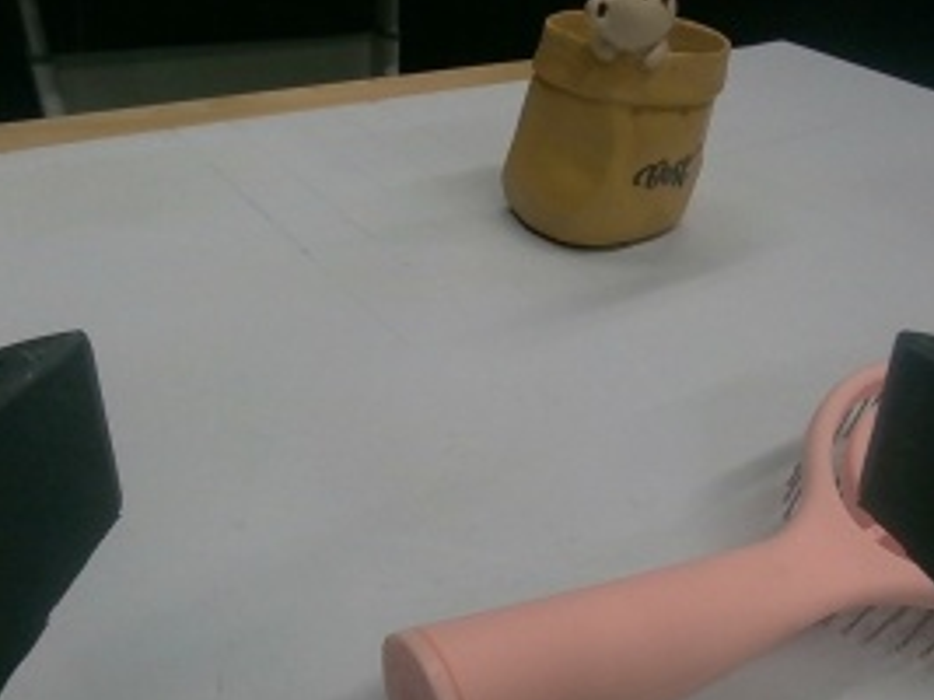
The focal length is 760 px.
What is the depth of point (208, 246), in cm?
29.6
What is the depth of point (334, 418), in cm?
22.2
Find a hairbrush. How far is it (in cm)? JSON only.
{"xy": [620, 645], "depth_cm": 13.1}
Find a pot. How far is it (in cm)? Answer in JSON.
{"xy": [610, 134], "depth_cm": 28.8}
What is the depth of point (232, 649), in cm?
16.0
